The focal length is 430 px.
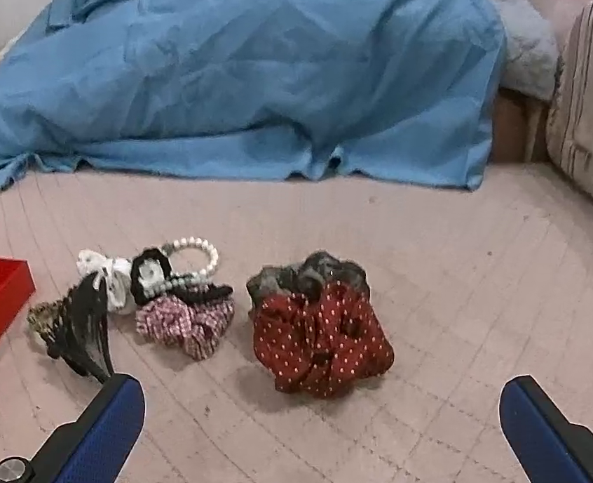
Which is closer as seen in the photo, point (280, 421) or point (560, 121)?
point (280, 421)

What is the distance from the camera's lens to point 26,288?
362 mm

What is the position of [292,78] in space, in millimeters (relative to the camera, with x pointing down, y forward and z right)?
(-235, 591, -8)

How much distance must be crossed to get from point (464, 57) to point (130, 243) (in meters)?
0.54

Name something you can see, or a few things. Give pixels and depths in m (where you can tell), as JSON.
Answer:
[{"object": "red dotted scrunchie", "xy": [322, 337], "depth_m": 0.275}, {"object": "grey scrunchie", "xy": [309, 276], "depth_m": 0.326}, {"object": "pearl bracelet", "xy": [197, 251]}, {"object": "pink checked scrunchie", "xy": [183, 321], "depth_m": 0.305}]

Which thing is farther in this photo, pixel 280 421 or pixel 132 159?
pixel 132 159

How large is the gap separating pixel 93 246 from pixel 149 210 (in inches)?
3.65

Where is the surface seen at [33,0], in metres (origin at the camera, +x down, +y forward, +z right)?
(-0.611, 0.817, -0.677)

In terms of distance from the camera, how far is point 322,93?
599 mm

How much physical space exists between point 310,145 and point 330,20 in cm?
19.3

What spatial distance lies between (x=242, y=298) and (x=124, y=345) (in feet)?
0.37

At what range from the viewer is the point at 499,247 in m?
0.44

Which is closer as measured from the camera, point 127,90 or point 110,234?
point 110,234

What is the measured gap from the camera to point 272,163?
24.46 inches

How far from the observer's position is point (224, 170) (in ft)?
2.00

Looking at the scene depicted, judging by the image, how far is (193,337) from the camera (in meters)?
0.31

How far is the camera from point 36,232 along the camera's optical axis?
47.3cm

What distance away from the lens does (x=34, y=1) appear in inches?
32.26
